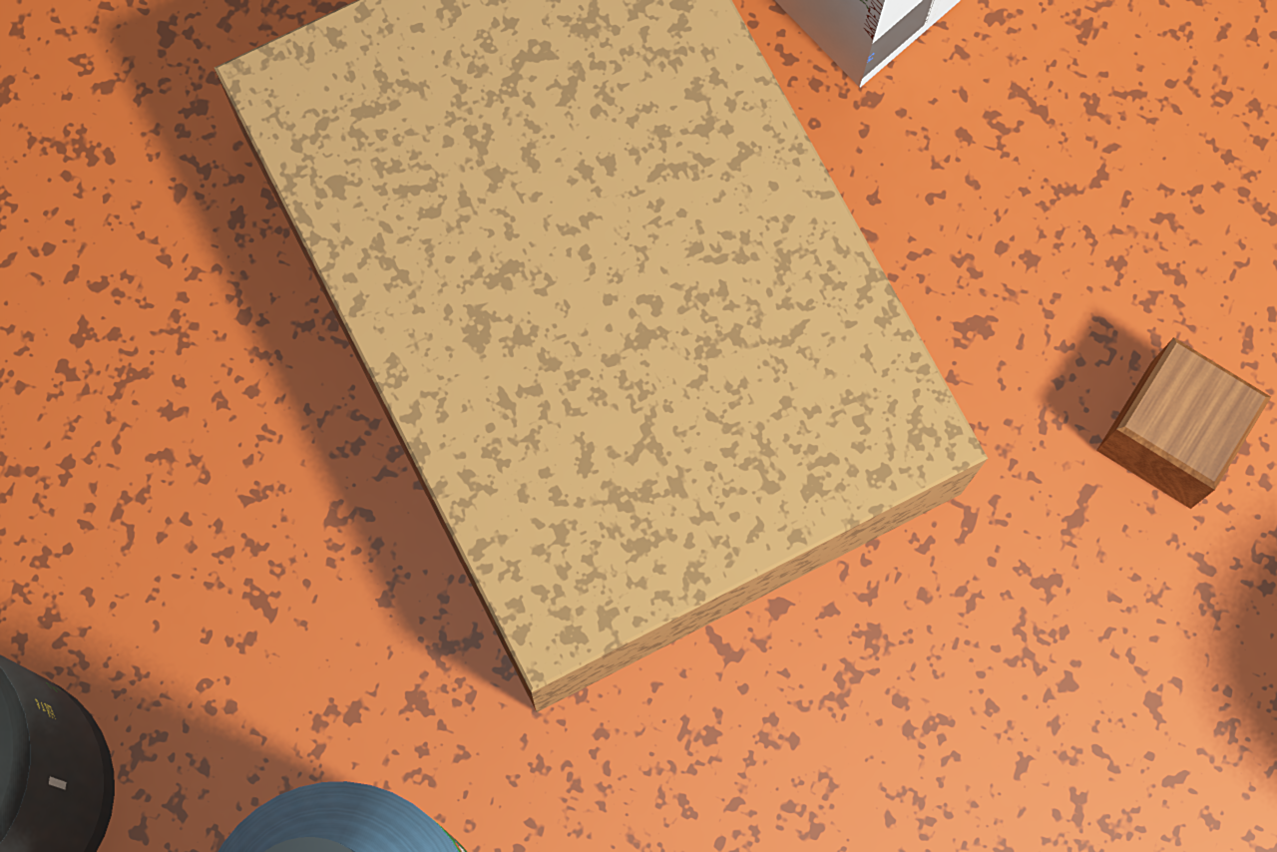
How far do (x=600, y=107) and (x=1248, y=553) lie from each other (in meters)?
0.21

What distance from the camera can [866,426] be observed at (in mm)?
619

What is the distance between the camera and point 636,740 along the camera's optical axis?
0.65 meters

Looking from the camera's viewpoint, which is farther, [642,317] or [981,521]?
[981,521]

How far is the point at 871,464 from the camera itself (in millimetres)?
617

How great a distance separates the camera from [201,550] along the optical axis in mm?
660

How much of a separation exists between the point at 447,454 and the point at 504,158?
0.264 feet

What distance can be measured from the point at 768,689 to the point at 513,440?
102 millimetres

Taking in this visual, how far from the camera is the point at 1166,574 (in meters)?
0.66

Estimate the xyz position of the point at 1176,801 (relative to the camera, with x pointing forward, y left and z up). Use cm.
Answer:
(64.9, -14.4, -10.1)

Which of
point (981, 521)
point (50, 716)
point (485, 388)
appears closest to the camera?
point (50, 716)

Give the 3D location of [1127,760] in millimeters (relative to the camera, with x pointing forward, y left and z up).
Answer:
(651, -132, -90)

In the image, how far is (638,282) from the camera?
0.63 m

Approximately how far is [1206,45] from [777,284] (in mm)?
162

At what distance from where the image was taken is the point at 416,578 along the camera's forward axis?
0.66m

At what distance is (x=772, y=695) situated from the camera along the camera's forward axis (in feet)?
2.14

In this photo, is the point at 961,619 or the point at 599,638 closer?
the point at 599,638

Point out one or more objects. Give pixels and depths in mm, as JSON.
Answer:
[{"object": "box", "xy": [601, 308], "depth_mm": 625}]
